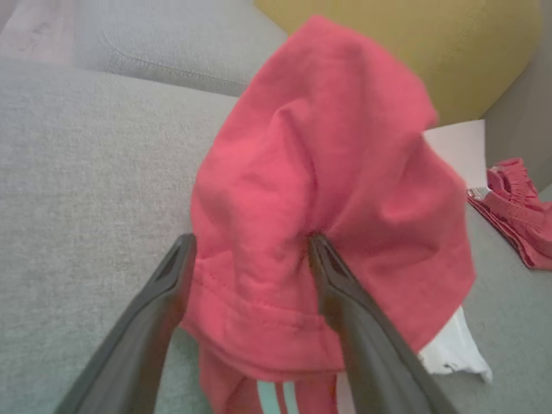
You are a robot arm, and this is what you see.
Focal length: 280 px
Between point [261, 370] and point [267, 41], which is at greater depth? -> Point [267, 41].
How far is point [60, 280] from where the picture was taken? No need to be exact. -> 10 centimetres.
Could you estimate how far point [489, 111] is from the camera? No need to be exact. -> 76 centimetres.
Relative to the camera, is point [501, 345] nearer than point [319, 274]? (Y/N) -> N.
Checking: how far is point [319, 274] from point [60, 280]? No need to be exact. -> 10 centimetres.
6 centimetres — is point [333, 64] closer than that to the camera? (Y/N) -> N.
